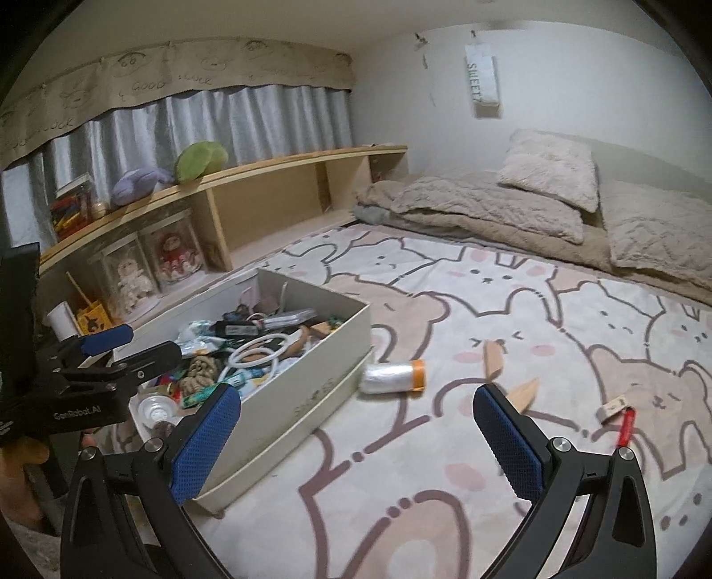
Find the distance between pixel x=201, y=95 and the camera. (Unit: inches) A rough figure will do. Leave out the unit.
26

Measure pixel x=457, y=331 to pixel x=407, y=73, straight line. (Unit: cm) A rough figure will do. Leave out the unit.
131

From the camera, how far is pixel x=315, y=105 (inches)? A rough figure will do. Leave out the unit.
43

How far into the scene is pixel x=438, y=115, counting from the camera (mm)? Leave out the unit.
1038

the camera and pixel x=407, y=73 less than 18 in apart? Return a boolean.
false

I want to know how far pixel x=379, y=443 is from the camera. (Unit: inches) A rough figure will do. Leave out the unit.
11

